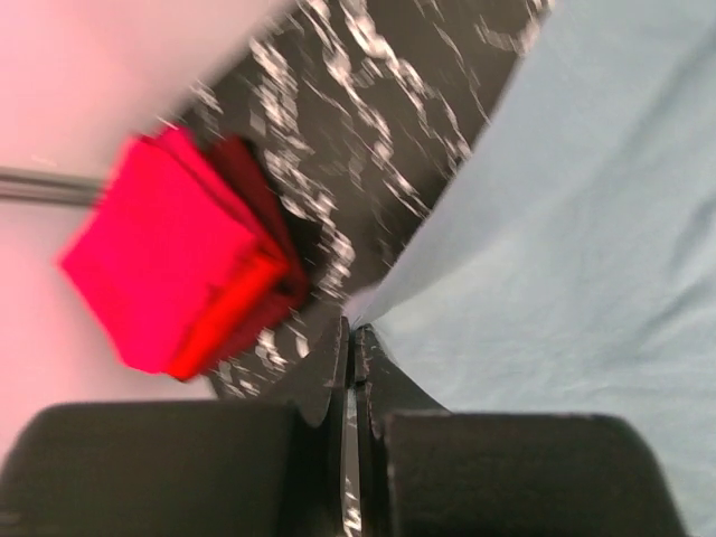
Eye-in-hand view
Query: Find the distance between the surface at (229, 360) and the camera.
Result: The depth is 53.1 centimeters.
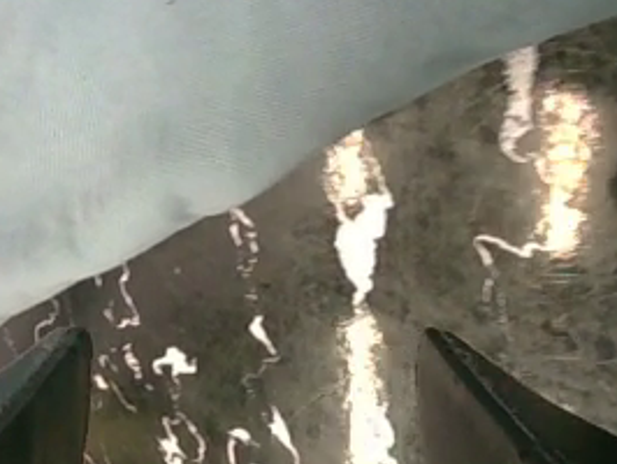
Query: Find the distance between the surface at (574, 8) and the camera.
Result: The depth is 13.1 centimeters.
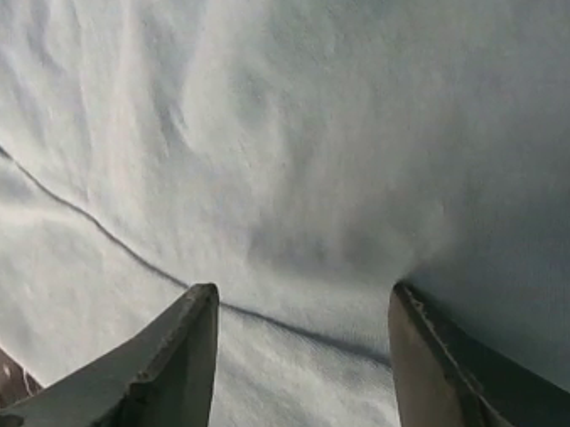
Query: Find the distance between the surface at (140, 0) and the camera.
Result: The depth is 16.8 centimeters.
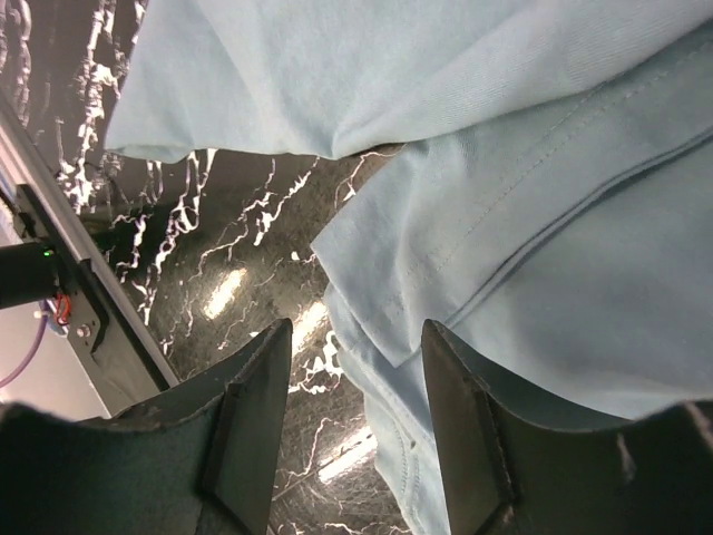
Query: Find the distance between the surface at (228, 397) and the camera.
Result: The depth is 8.3 centimeters.
